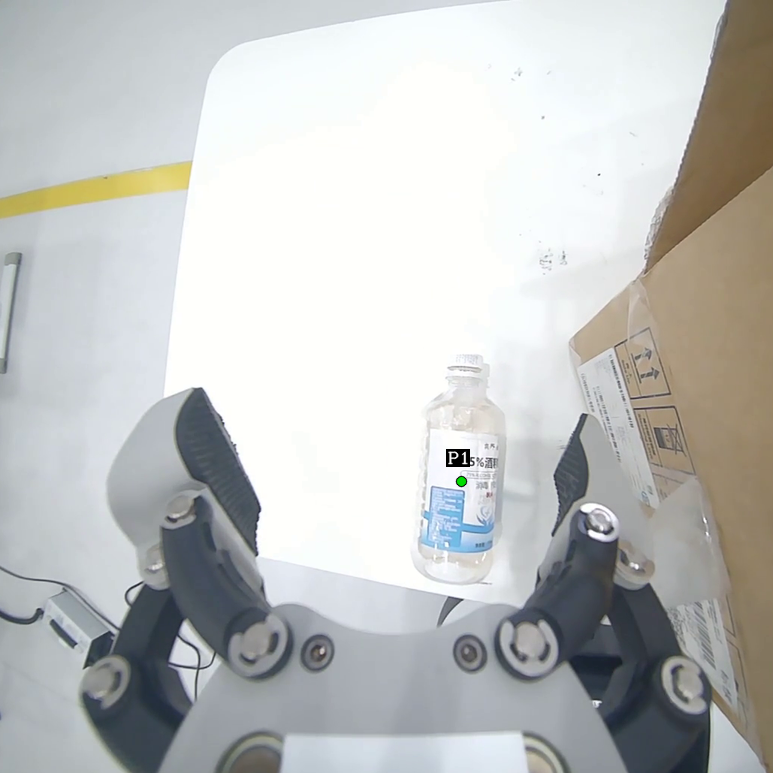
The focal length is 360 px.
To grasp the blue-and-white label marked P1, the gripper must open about 55 mm.
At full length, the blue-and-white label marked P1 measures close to 90 mm.
